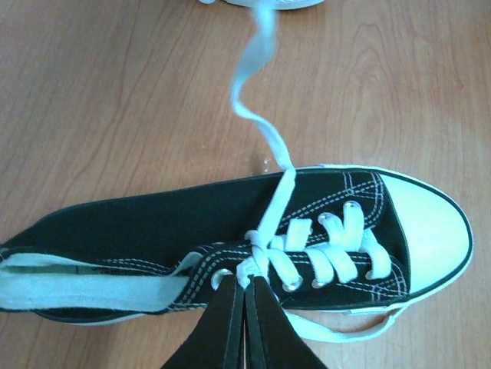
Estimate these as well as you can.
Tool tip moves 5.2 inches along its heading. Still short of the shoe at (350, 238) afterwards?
No

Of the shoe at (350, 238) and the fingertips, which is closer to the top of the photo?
The shoe at (350, 238)

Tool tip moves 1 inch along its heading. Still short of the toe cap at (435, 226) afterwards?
Yes

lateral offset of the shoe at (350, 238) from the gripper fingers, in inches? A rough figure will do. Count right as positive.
2

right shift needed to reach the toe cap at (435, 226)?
Yes

